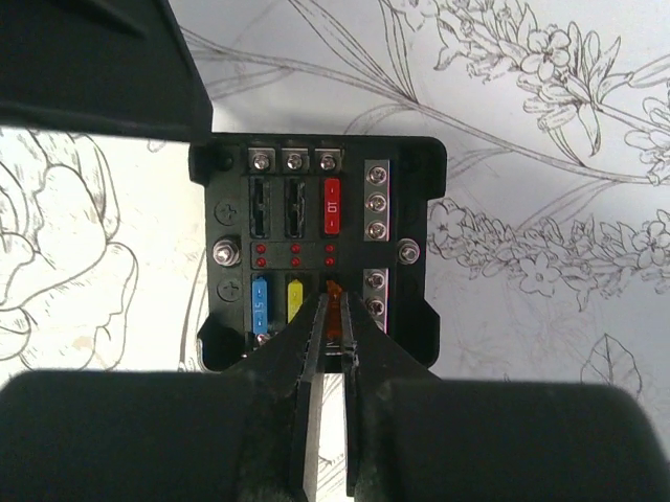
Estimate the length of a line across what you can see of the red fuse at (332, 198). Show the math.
True size: about 2.0 cm
Edges: (332, 178), (332, 234)
Size in the image = 234 - 178 = 56 px
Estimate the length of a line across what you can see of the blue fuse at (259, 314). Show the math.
True size: about 2.2 cm
Edges: (259, 276), (259, 335)
Size in the image = 335 - 276 = 59 px
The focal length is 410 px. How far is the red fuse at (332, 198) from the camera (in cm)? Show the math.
Depth = focal length * true size / size in the image = 410 * 2.0 / 56 = 14.6 cm
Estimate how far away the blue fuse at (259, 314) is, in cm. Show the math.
Depth = focal length * true size / size in the image = 410 * 2.2 / 59 = 15.3 cm
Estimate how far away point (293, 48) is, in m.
0.166
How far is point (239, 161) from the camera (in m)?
0.146
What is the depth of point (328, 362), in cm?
14.6
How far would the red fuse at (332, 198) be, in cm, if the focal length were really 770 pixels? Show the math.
Depth = focal length * true size / size in the image = 770 * 2.0 / 56 = 27.5 cm
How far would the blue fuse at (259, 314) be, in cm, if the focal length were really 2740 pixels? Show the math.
Depth = focal length * true size / size in the image = 2740 * 2.2 / 59 = 102.2 cm
